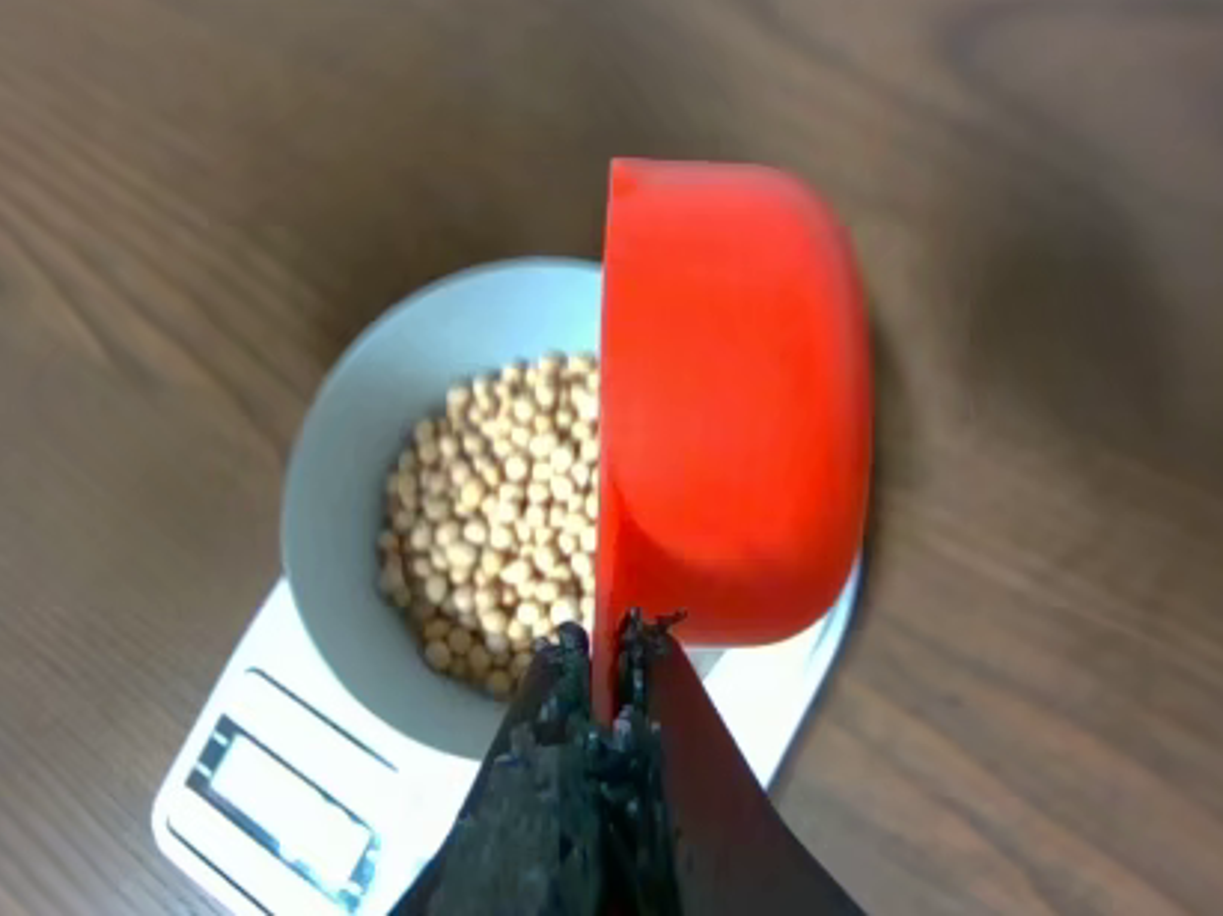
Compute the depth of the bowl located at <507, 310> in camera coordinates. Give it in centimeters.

roughly 25.5 cm

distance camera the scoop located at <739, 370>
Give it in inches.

roughly 3.7 in

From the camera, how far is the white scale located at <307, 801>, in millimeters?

roughly 277 mm

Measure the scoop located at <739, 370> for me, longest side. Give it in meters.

roughly 0.052 m

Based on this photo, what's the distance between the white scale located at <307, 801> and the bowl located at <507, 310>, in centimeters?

roughly 15.4 cm

